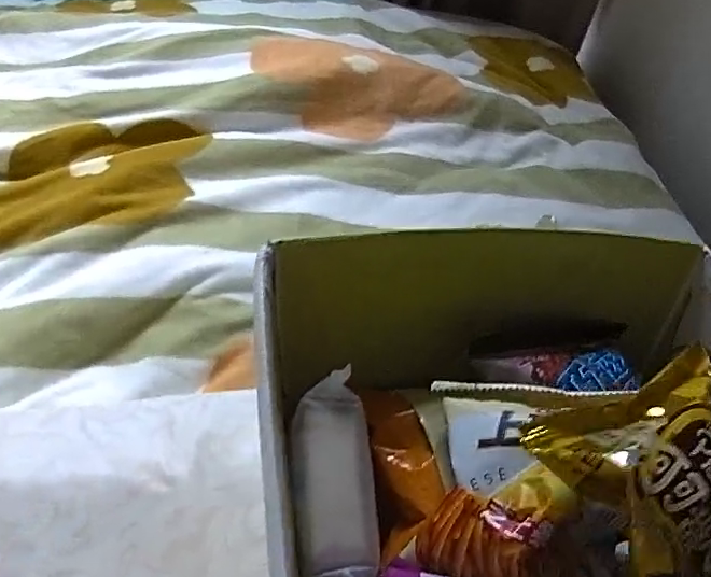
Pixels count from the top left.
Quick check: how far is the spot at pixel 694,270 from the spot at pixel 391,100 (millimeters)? 624 mm or so.
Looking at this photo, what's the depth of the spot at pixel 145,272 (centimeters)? The camera is 63.3 cm from the spot at pixel 145,272.
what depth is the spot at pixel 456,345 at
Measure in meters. Around 0.348 m.
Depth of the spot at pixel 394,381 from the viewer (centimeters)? Estimated at 34.9 cm.
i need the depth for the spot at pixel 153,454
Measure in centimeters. I'd estimate 34.1 cm.
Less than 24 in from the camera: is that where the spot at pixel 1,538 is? yes
